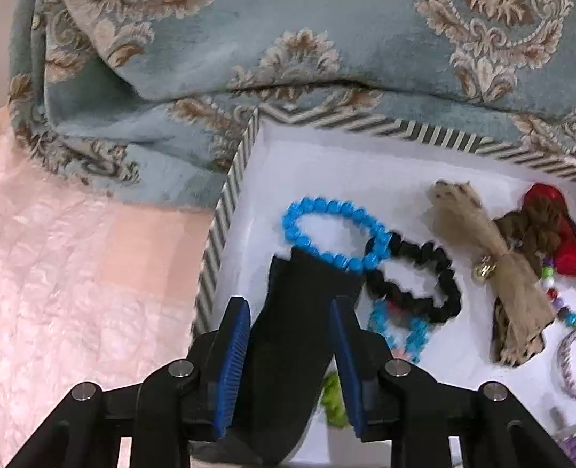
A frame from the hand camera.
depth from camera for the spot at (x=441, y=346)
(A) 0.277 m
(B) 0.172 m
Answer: (B)
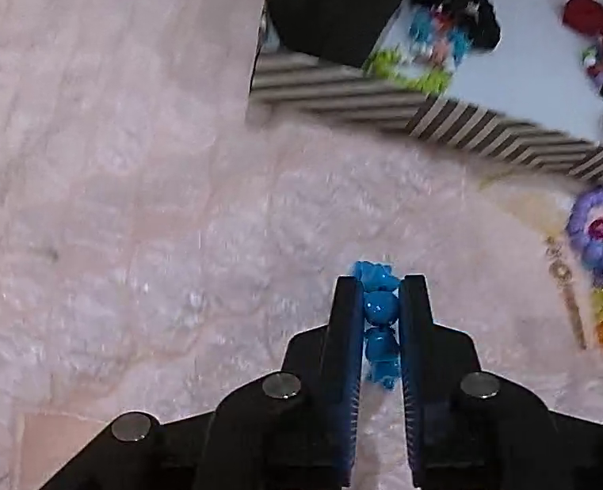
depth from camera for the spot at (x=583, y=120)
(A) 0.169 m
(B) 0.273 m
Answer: (B)
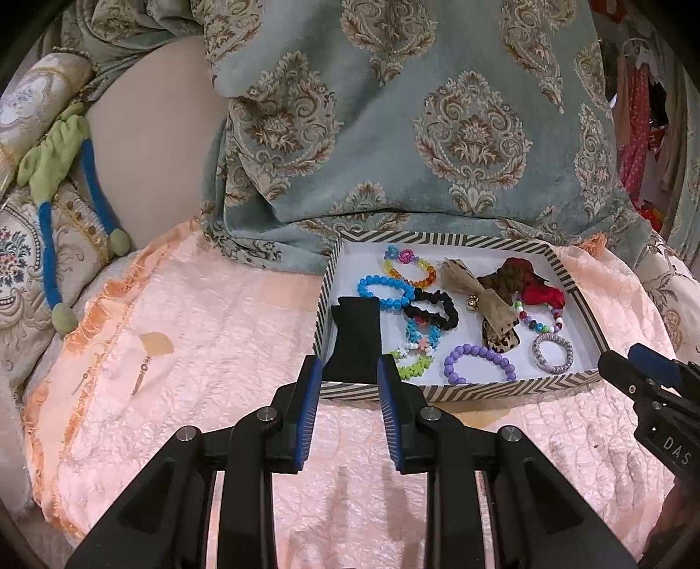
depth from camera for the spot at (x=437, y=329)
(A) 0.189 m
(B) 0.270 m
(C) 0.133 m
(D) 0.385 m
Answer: (B)
